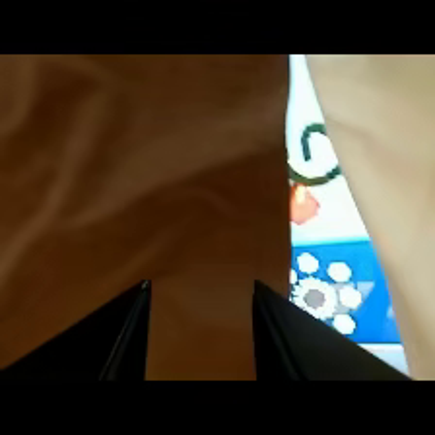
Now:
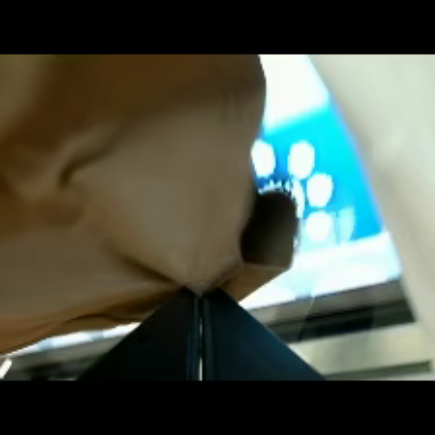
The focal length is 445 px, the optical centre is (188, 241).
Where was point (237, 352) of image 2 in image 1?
on the gripper
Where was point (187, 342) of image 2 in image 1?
on the gripper
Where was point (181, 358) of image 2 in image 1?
on the gripper
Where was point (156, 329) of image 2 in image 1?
on the gripper
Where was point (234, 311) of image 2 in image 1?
on the gripper
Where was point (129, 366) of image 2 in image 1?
on the gripper
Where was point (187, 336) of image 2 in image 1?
on the gripper
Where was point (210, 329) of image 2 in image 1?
on the gripper
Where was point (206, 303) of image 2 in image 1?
on the gripper
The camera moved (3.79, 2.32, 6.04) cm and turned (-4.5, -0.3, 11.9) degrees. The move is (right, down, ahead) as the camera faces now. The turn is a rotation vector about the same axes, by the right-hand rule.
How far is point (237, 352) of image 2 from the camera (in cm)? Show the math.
Match in image 1: it moves with the camera, so can't triangulate
Depth by eye: about 10.9 cm
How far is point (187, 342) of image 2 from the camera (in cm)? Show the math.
Match in image 1: it moves with the camera, so can't triangulate
Depth by eye: about 11.8 cm
